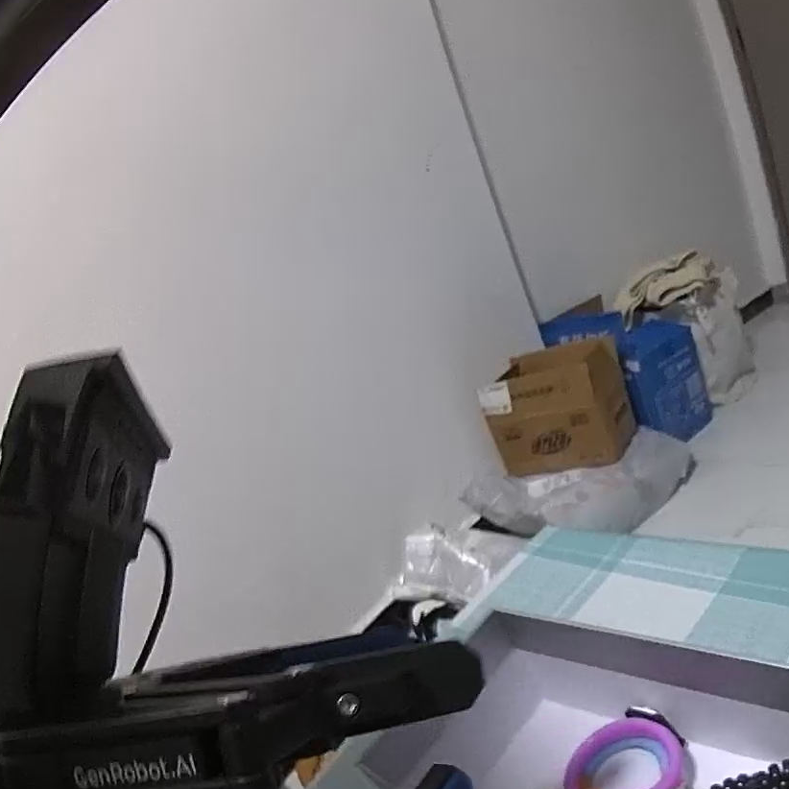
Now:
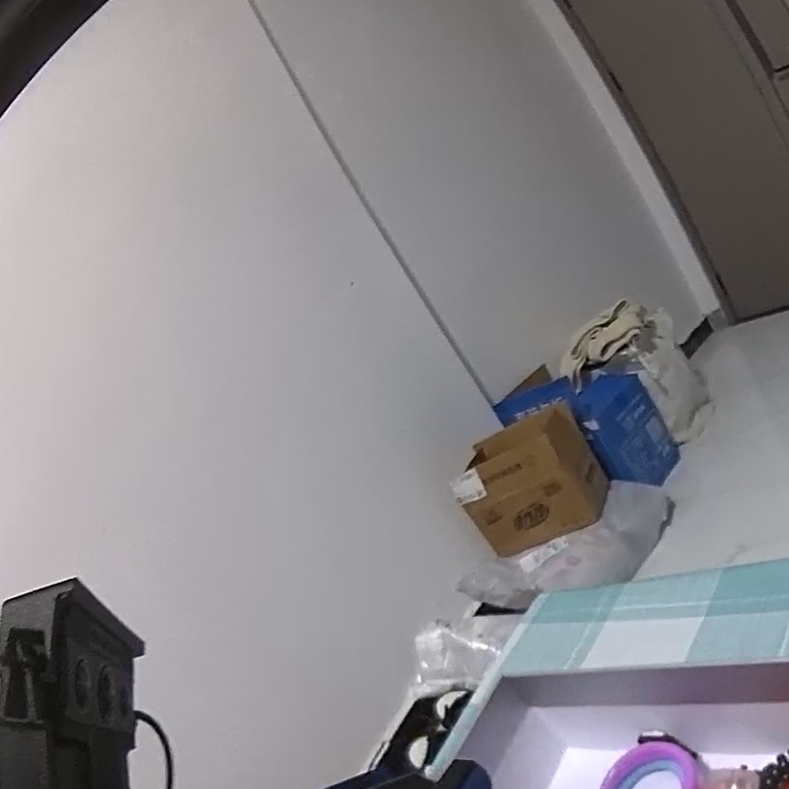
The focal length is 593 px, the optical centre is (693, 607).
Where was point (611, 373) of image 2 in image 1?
[664, 320]
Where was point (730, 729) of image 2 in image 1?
[726, 726]
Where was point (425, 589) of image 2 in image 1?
[427, 491]
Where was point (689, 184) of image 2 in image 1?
[787, 156]
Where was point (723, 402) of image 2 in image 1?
[766, 375]
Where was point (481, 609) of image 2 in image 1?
[478, 523]
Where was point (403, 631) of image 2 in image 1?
[396, 528]
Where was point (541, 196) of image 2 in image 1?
[638, 130]
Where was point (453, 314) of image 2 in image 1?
[521, 224]
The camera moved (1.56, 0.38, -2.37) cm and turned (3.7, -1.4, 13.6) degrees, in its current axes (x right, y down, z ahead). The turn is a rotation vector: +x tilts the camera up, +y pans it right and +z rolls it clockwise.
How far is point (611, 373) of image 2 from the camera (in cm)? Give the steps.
Same point in image 1: (664, 320)
Lens distortion: too large to triangulate
Depth ≈ 143.8 cm
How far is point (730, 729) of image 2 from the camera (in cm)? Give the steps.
Same point in image 1: (726, 726)
Lens distortion: small
Corrected for the turn = (726, 726) rotated by (-3.7, 1.4, -13.6) degrees = (773, 753)
Disparity in x = 773 - 730 = 43 px
Pixels from centre = 773 - 693 = 80 px
Depth = (focal length × move right - pixels from centre × move ahead) / disparity = (593 × 1.56 - 80 × (-2.37)) / 43 = (925.08 - (-189.6)) / 43 = 1114.68 / 43 = 25.9 cm
